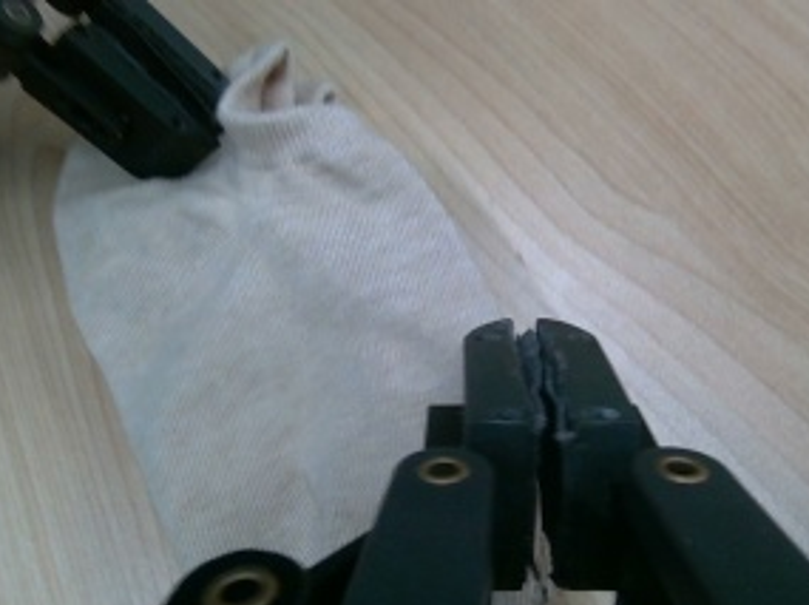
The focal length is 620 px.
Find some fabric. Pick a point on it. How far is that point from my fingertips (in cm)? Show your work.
Where the fingertips would meet: at (524, 387), depth ≈ 11.2 cm
Fabric: at (279, 291), depth ≈ 14.6 cm
Forward = object depth − fingertip depth = 14.6 − 11.2 = 3.4 cm
Right of the fingertips ≈ -5.5 cm
Down from the fingertips ≈ -2.0 cm
Distance = √(forward² + right² + down²) = √(3.4² + (-5.5)² + (-2.0)²) = 6.8 cm
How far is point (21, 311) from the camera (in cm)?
16.7
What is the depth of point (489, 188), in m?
0.16
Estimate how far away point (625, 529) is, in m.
0.07
